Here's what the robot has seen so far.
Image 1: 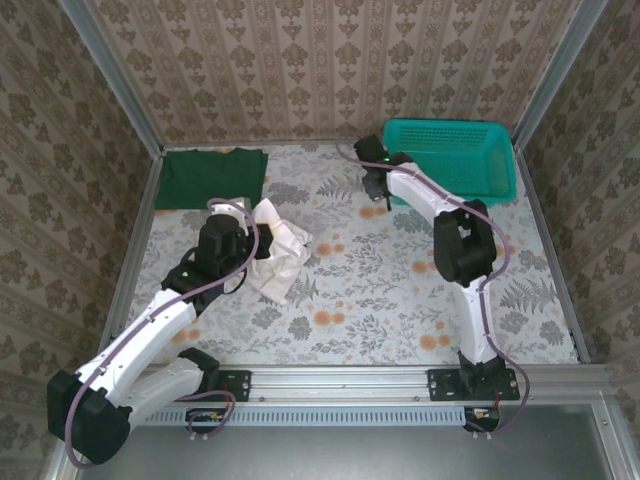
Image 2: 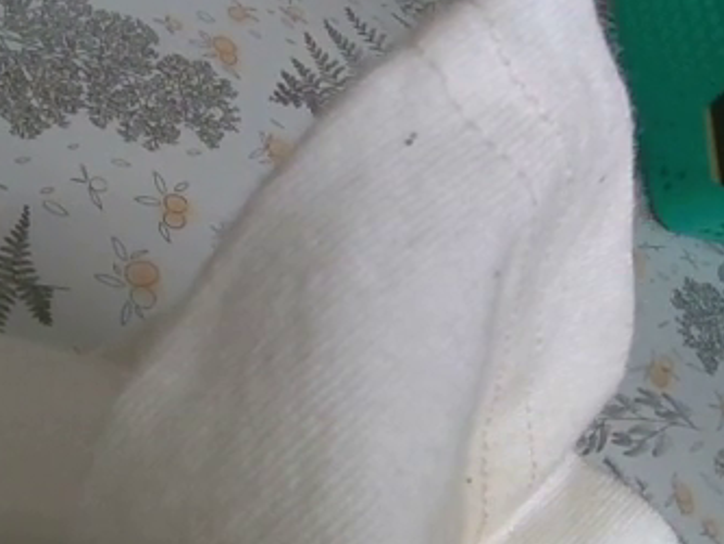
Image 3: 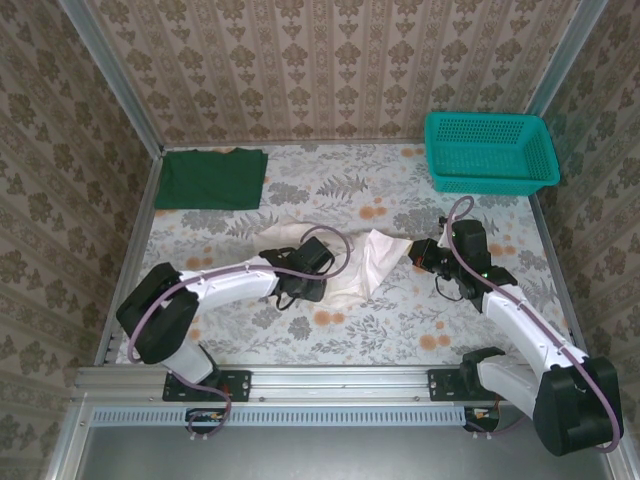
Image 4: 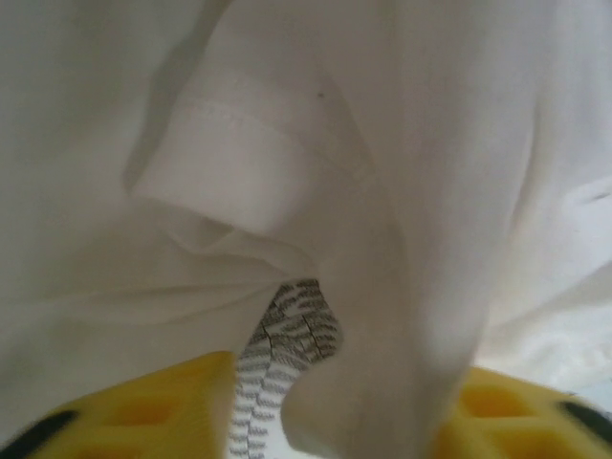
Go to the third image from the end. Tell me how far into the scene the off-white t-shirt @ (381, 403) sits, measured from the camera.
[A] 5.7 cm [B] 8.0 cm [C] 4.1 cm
[A] 5.7 cm
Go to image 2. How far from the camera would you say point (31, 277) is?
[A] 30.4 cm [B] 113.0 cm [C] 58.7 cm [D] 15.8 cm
[A] 30.4 cm
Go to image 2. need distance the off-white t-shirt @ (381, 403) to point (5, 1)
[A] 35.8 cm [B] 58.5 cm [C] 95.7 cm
[A] 35.8 cm
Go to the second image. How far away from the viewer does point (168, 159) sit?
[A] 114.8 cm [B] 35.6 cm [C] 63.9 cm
[B] 35.6 cm
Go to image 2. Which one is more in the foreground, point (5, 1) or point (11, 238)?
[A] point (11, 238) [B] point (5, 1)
[A] point (11, 238)
